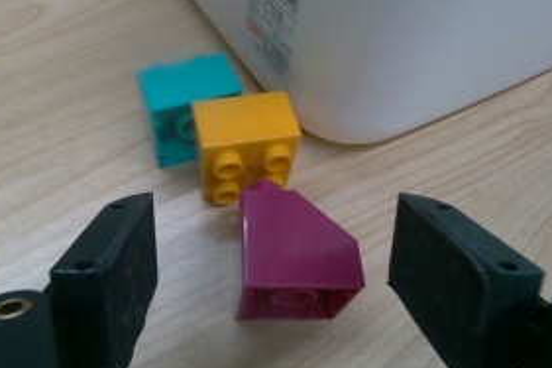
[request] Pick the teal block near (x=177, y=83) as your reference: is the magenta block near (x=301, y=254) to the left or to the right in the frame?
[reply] right
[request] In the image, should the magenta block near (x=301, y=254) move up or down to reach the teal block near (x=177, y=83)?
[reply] up
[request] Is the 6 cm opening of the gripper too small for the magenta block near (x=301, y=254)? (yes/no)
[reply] No
